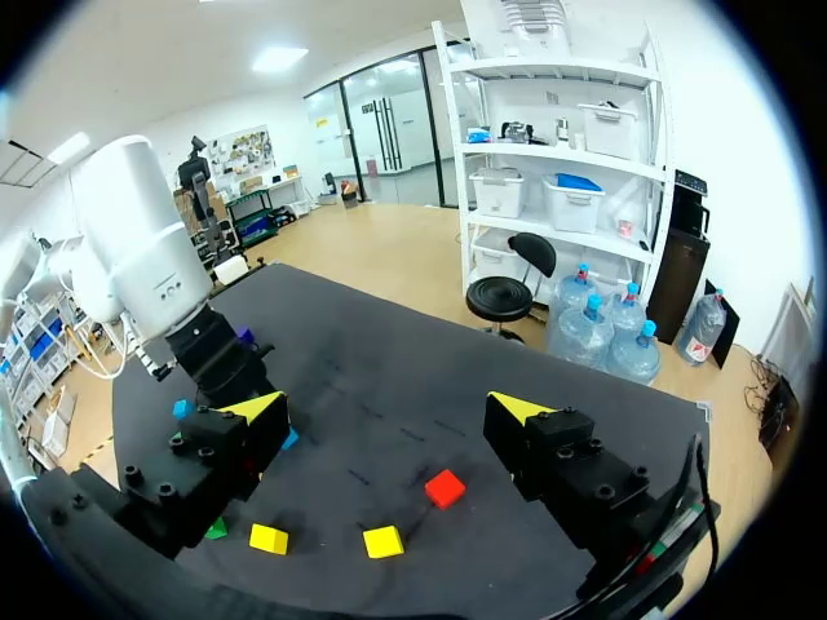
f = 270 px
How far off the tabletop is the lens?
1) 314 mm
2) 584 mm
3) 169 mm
1
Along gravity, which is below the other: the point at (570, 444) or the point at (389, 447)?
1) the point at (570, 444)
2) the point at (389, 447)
2
